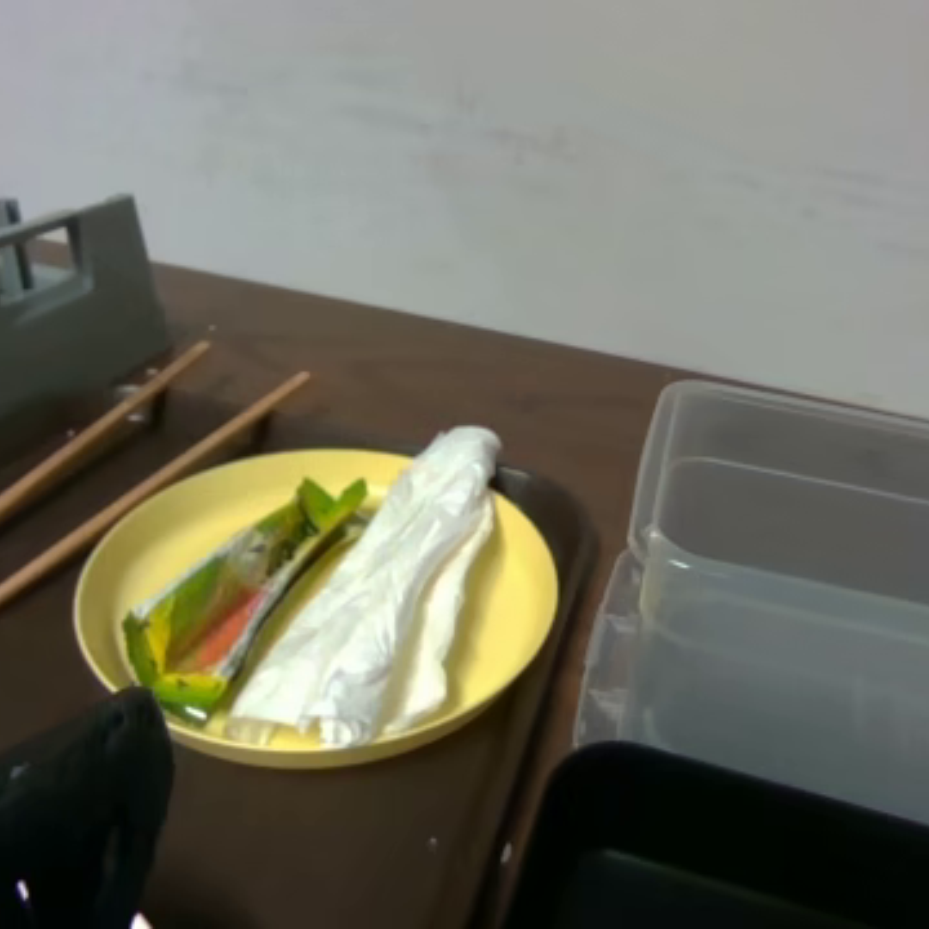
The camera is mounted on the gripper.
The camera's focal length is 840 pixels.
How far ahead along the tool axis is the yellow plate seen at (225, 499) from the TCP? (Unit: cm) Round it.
27 centimetres
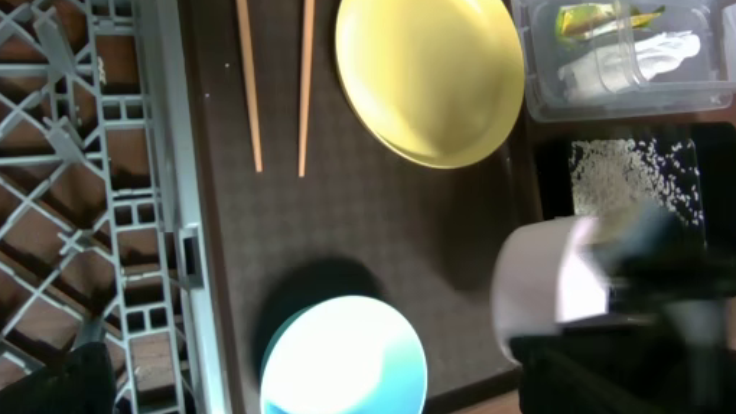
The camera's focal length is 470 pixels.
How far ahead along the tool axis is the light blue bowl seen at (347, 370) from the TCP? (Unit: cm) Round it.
19 centimetres
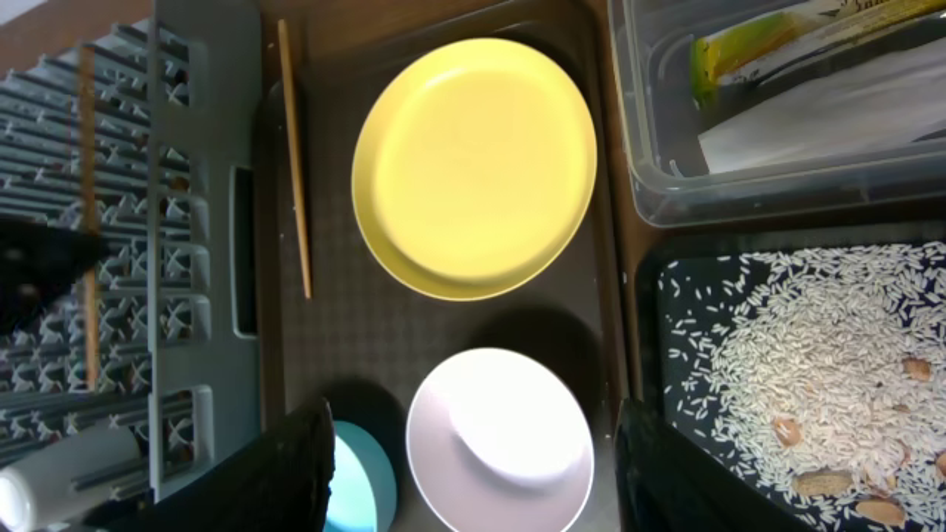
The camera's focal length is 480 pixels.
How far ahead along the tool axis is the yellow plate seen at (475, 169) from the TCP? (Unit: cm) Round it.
28 centimetres
